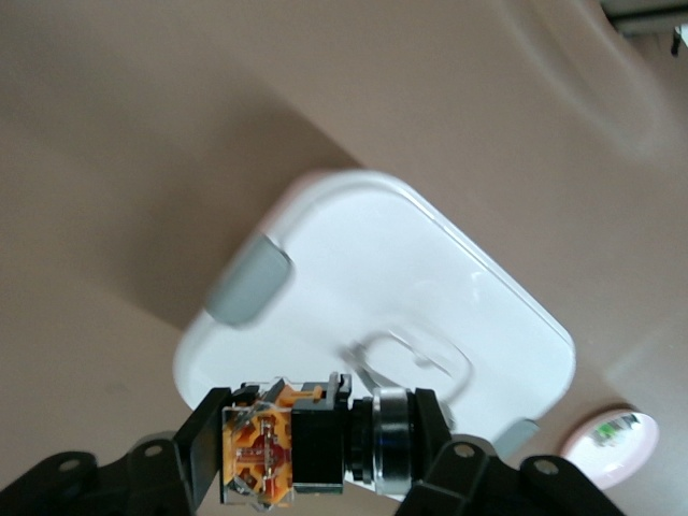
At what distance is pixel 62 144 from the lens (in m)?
0.355

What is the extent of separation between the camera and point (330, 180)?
27.3 cm

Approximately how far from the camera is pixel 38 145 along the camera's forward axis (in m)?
0.351

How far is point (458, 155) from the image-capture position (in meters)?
0.444

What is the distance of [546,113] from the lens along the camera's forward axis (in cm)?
44.7

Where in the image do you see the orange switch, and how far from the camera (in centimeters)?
(312,441), 12.9 centimeters

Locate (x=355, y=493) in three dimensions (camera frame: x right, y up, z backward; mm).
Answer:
(12, -348, -623)

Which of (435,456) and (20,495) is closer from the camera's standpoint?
(20,495)

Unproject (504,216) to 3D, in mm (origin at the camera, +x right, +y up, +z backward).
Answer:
(185, 54, -490)

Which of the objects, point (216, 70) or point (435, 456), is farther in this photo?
point (216, 70)

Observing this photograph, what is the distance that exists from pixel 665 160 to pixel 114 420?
0.734m

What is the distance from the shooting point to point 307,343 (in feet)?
1.028

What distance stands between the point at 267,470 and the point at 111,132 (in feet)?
1.121

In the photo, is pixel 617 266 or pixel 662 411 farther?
pixel 662 411

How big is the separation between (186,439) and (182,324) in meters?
0.356

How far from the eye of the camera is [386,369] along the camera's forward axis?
342 mm

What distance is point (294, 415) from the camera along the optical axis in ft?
0.429

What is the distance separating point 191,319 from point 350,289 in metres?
0.229
